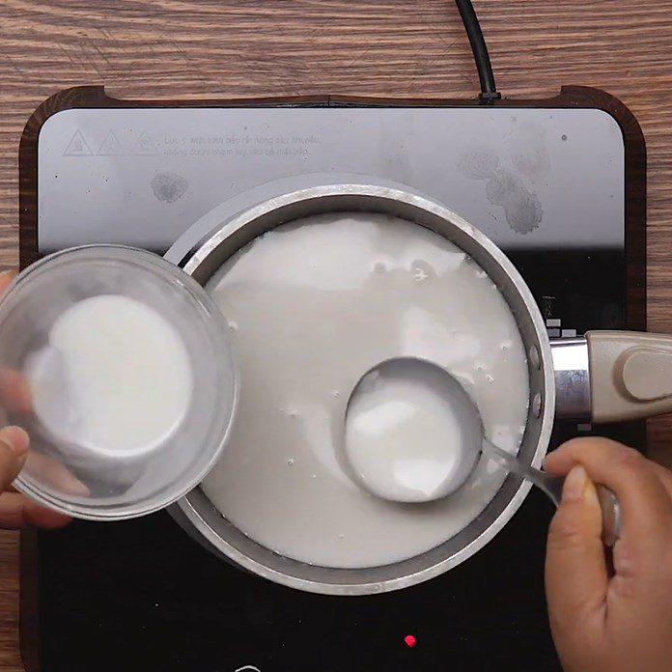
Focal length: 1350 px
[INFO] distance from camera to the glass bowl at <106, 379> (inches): 22
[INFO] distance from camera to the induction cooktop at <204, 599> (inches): 25
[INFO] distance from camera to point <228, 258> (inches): 24
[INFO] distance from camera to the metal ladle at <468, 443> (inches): 24
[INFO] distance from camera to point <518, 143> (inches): 25
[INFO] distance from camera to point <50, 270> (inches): 23
